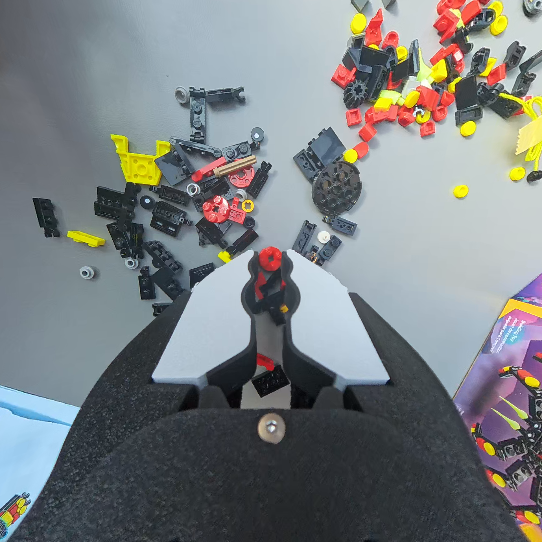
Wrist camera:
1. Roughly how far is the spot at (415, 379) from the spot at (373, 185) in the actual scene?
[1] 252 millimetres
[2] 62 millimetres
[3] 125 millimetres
[3]
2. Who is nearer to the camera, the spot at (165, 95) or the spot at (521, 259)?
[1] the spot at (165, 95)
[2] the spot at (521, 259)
[1]
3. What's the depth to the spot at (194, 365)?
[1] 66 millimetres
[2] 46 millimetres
[1]
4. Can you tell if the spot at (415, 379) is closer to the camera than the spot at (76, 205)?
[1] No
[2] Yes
[2]
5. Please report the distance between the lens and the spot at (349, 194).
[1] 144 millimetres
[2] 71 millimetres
[1]
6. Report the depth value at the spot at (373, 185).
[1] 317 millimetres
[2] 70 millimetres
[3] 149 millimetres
[3]
